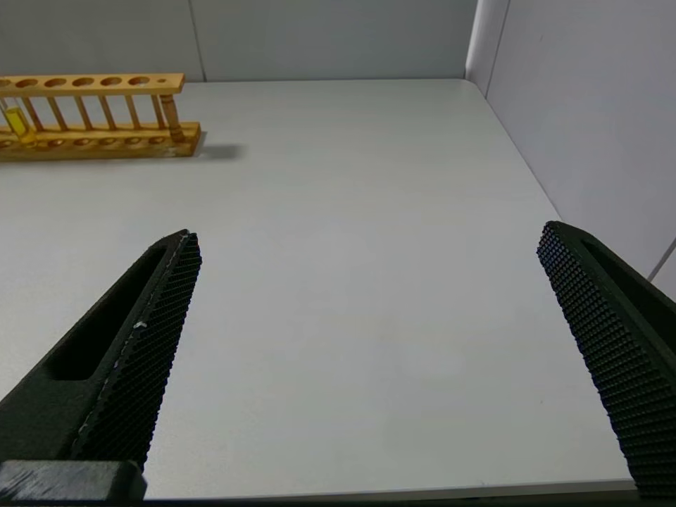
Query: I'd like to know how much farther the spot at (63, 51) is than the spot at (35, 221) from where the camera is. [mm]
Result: Approximately 264 millimetres.
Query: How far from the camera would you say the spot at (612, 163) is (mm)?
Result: Approximately 418 millimetres.
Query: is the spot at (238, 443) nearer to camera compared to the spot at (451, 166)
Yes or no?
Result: Yes.
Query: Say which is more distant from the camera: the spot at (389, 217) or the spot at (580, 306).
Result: The spot at (389, 217).
